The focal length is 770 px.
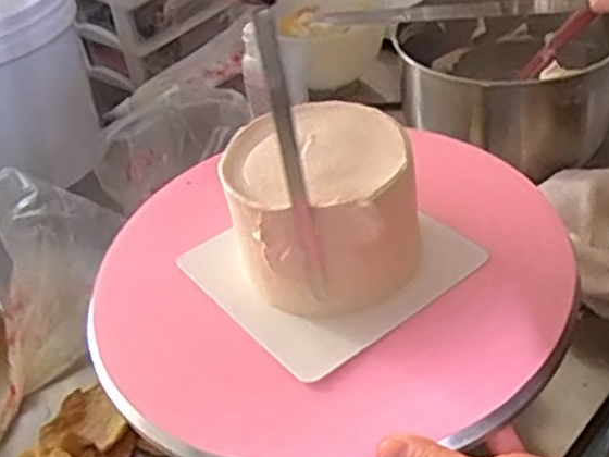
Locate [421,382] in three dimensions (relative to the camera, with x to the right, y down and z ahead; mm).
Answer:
(61, 80, 396)

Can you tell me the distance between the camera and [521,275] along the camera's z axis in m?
0.440

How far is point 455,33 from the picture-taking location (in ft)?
2.482

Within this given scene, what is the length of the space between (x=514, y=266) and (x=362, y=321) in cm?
9.7

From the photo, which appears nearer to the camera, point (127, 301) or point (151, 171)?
point (127, 301)

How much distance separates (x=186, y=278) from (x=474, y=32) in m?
0.437

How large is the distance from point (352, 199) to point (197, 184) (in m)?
0.194

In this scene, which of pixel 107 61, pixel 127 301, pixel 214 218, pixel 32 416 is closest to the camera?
pixel 127 301

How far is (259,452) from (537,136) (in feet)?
1.248

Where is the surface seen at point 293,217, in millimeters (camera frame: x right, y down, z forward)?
(-6, -6, 399)

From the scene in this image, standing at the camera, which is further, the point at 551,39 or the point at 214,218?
the point at 551,39

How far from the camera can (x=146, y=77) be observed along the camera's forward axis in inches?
35.27

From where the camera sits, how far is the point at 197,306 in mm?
458

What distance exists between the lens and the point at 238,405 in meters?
0.400

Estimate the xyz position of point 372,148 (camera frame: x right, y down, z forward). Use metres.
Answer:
(0.038, -0.044, 0.423)

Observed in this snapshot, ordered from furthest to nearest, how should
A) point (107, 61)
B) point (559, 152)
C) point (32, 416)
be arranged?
point (107, 61), point (559, 152), point (32, 416)

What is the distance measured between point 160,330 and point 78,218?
205mm

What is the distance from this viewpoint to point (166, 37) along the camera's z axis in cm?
89.3

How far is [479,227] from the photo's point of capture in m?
0.472

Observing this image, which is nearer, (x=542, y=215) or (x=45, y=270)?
(x=542, y=215)

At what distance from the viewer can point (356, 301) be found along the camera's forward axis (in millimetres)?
432

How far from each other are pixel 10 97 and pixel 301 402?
0.495m

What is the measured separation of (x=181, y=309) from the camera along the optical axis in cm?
45.9
